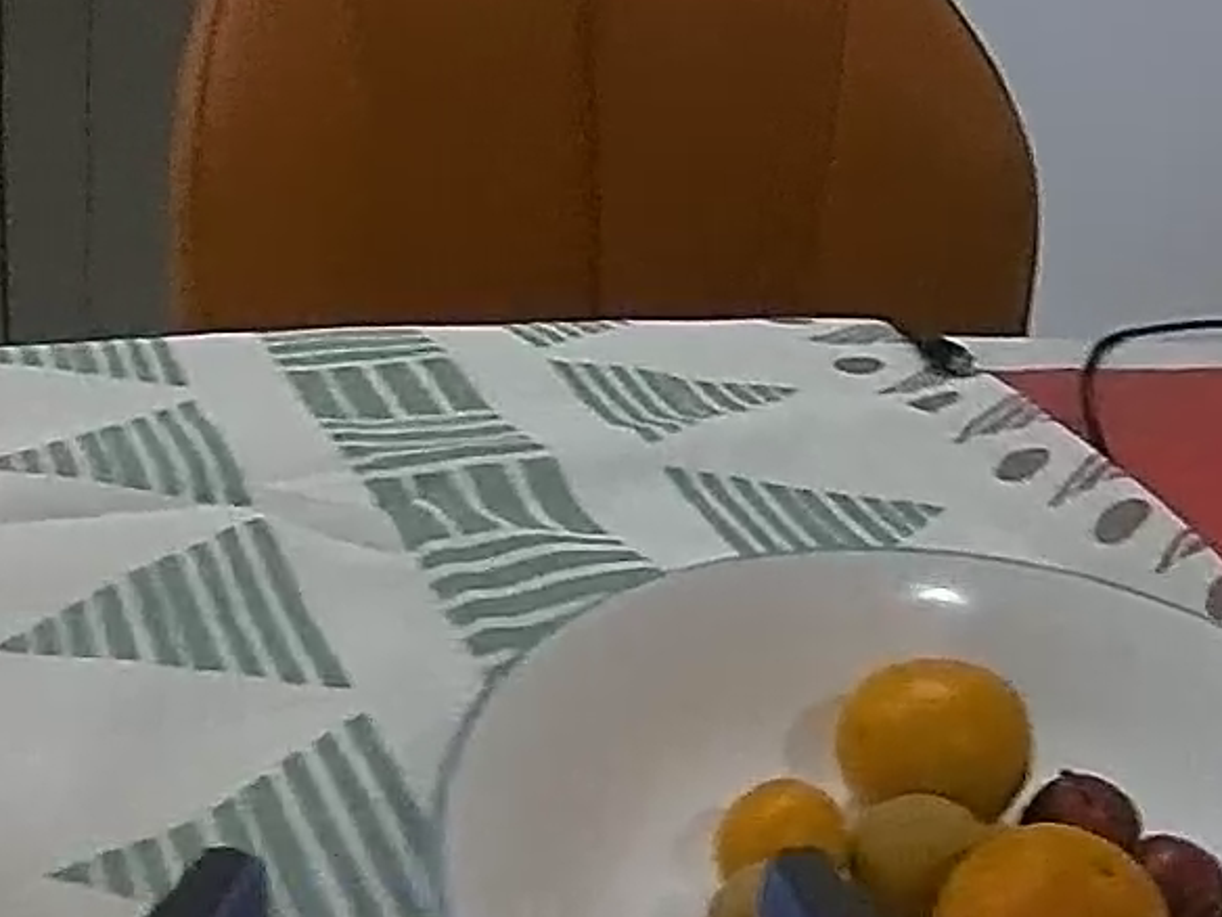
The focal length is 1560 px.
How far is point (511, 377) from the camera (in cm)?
49.6
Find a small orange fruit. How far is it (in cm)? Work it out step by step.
Pixel: (925, 725)
Opposite edges: (838, 721), (1031, 748)
Apparent size = √((1031 − 838)² + (748 − 721)²) = 195 px
True size ≈ 3.9 cm
Distance from the camera = focal length × true size ÷ apparent size = 1560 × 3.9 ÷ 195 = 31.2 cm
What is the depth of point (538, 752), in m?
0.274
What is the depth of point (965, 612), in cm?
32.8
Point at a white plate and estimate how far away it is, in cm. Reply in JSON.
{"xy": [589, 773], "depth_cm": 28.1}
